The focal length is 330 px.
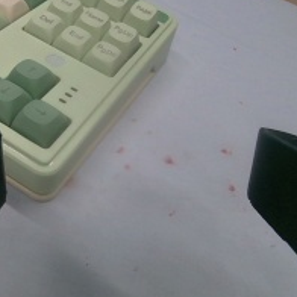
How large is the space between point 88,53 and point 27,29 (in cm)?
3.7

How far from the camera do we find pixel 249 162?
0.677 feet

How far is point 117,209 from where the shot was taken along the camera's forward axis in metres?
0.152

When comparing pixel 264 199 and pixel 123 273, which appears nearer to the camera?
pixel 264 199

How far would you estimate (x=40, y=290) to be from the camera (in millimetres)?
119

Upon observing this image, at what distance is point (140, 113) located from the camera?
0.654ft

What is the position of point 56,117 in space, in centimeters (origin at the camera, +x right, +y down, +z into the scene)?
(-3.9, -1.3, 13.5)

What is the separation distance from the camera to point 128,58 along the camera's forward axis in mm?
182

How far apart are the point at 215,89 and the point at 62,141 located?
14.0 cm

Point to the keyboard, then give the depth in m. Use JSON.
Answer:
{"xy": [114, 85], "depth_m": 0.167}

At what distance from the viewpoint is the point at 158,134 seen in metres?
0.194

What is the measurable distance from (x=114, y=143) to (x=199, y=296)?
0.083 m

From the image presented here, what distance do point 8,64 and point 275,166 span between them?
0.413ft

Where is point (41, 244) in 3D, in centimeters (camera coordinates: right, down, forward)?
(-4.3, 3.9, 13.0)

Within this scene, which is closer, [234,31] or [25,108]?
[25,108]

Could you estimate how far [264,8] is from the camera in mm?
371

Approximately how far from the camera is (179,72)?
0.242 m

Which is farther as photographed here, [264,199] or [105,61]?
[105,61]
